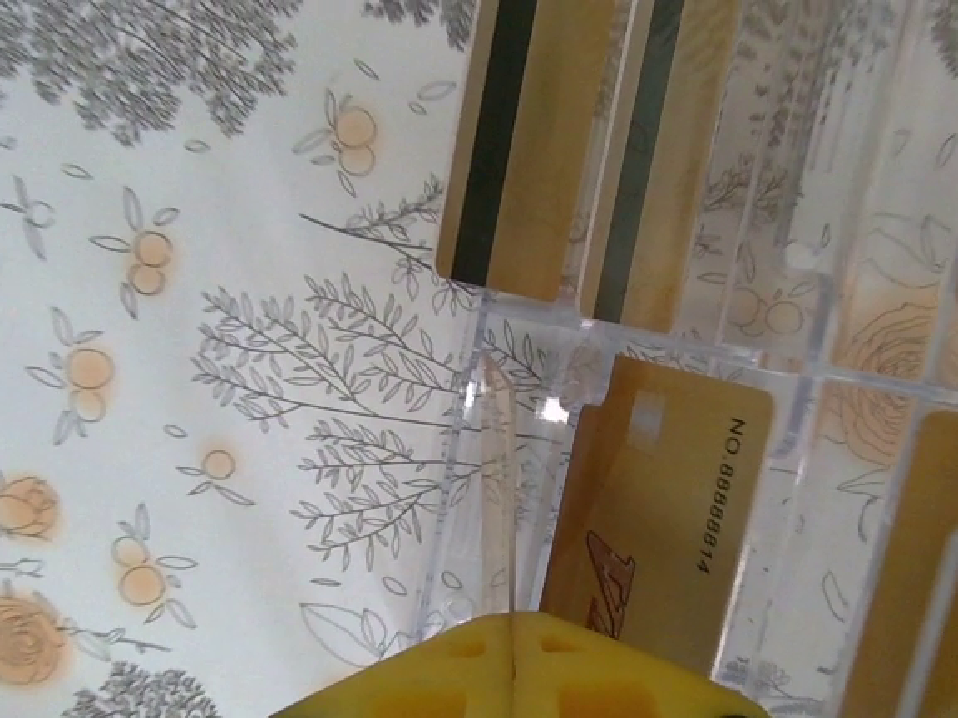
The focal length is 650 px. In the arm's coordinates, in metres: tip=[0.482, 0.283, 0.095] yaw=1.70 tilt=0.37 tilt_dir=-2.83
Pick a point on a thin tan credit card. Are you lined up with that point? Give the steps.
Thin tan credit card: pixel (667, 457)
Spot straight below the gripper: (528, 514)
Gap right in the image: about 0.026 m
Gap up in the image: about 0.023 m
Image right, in the arm's axes = (cos(yaw), sin(yaw)) = (cos(1.70), sin(1.70)) = (-0.129, 0.992)
Image up, in the arm's axes = (-sin(yaw), cos(yaw)) = (-0.992, -0.129)
Move = gap right * image right + gap up * image up = 0.026 * (-0.129, 0.992) + 0.023 * (-0.992, -0.129) = (-0.026, 0.023) m
Target = tip + move = (0.482, 0.283) + (-0.026, 0.023) = (0.456, 0.306) m
Length of the move = sqrt((-0.026)^2 + 0.023^2) = 0.035 m
Lined up (within 0.02 m)? 0.035 >= 0.02, so no
